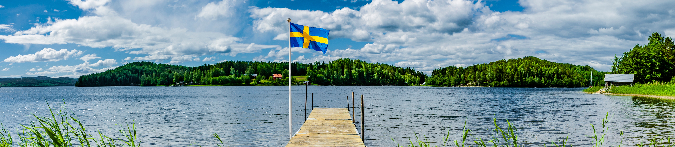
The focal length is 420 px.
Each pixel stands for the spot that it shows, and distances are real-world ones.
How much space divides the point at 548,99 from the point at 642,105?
1927 cm

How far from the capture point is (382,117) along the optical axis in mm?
26908

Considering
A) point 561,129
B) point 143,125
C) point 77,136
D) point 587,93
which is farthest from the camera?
point 587,93

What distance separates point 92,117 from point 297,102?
22552 millimetres

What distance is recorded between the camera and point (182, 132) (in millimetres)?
20231

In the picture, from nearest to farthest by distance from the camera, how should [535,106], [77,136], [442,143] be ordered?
[77,136] < [442,143] < [535,106]

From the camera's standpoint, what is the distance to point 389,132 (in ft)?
62.3

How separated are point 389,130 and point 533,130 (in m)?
6.50

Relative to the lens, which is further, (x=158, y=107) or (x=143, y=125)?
(x=158, y=107)

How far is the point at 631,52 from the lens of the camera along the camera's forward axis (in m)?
70.4

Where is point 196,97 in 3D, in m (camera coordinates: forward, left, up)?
(67.25, 21.16, -3.68)

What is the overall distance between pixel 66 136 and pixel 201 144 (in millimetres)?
4043

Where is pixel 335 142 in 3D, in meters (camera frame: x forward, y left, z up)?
(12.02, 0.00, -1.96)

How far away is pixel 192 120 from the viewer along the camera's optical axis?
2670 centimetres

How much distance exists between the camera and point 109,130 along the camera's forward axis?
73.8 ft

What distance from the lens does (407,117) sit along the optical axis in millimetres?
26407

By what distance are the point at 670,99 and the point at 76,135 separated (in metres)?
50.7

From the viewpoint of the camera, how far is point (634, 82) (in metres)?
68.0

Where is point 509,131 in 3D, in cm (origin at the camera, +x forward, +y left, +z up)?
(2003, -862, -289)

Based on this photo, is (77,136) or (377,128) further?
(377,128)

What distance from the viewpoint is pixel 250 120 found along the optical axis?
26.2m

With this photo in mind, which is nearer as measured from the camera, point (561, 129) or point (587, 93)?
point (561, 129)

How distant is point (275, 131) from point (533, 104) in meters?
29.2
